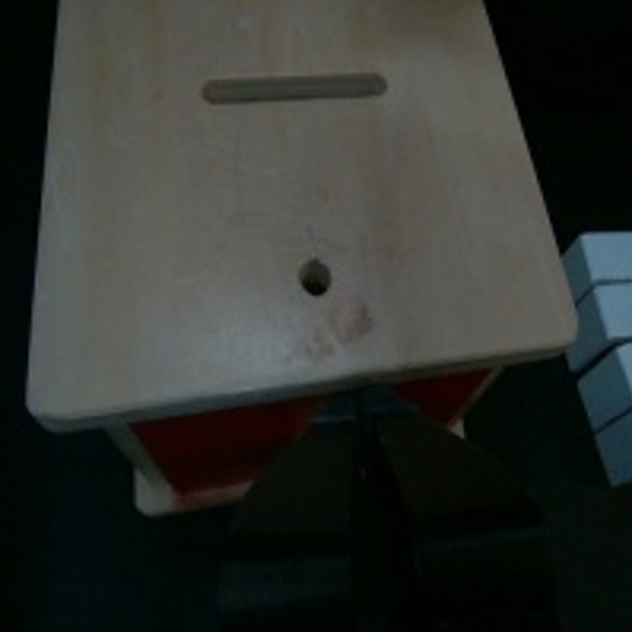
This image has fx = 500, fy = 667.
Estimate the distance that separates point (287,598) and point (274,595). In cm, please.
Somewhere around 0.2 cm.
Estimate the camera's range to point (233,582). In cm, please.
It's about 7.1 cm away.
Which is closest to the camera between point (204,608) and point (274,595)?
Point (274,595) is nearer the lens.
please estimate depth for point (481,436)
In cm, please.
23.6 cm or so.
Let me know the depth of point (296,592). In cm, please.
7.1 cm, roughly.
